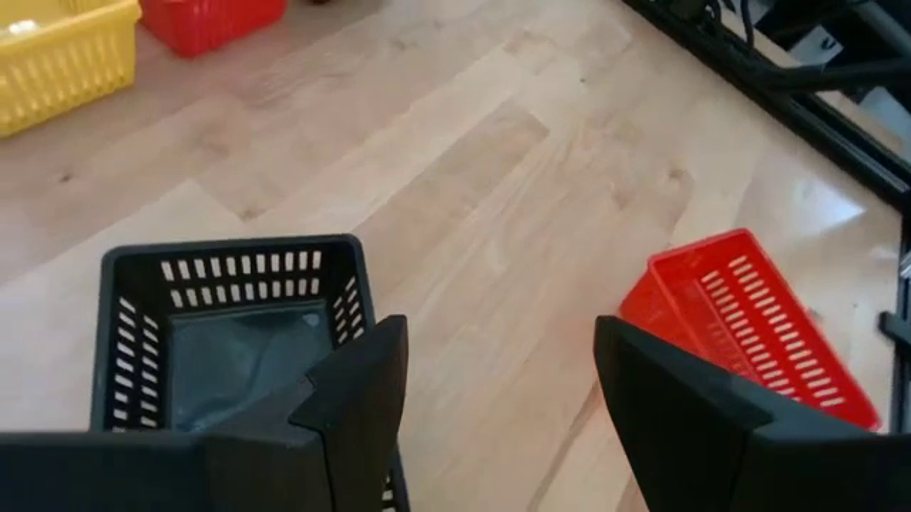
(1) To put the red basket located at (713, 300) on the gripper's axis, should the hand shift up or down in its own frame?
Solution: Down.
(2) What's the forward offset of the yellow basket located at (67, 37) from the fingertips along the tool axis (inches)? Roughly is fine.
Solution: 6 in.
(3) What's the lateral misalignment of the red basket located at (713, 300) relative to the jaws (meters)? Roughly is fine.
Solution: Right 0.19 m.
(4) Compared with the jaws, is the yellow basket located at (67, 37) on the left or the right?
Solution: Left.
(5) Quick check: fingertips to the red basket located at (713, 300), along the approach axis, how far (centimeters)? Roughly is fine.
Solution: 24 cm.
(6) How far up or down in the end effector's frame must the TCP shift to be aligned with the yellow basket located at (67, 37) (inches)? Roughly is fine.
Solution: Up 3 in.
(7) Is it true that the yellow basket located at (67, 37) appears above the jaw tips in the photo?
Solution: Yes.
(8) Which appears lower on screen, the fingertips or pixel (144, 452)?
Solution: Pixel (144, 452).
